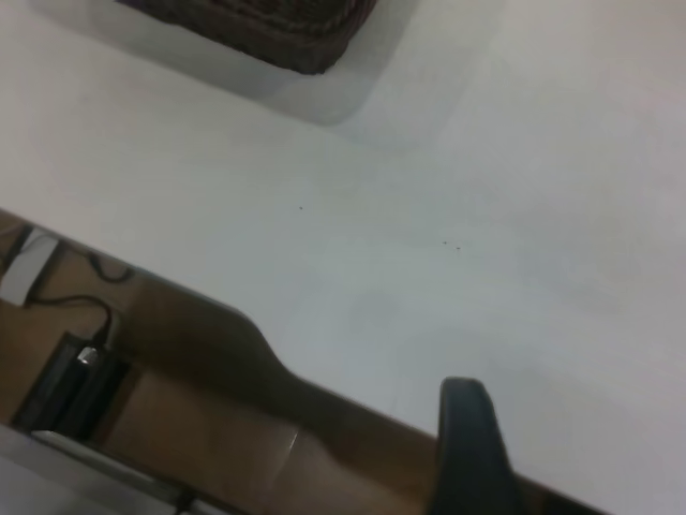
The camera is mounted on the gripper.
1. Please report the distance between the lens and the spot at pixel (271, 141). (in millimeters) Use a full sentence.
In this image, the depth of the spot at pixel (271, 141) is roughly 496mm.
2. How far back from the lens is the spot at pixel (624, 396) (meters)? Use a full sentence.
The distance from the camera to the spot at pixel (624, 396) is 0.431m.
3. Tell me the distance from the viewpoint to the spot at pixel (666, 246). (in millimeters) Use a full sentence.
The depth of the spot at pixel (666, 246) is 462mm.
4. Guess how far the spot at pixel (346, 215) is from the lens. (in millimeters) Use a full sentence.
The spot at pixel (346, 215) lies at roughly 475mm from the camera.
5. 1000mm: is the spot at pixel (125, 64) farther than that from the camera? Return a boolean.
False
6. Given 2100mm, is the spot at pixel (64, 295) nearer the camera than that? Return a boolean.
True
